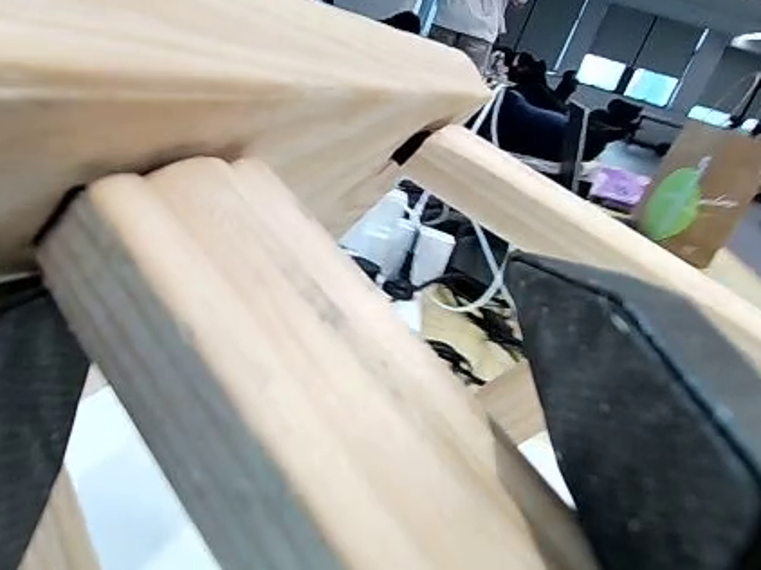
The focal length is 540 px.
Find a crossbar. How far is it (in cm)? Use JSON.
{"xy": [275, 370], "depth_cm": 6.2}
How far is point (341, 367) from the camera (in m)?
0.067
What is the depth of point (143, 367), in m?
0.063
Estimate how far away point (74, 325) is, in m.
0.068
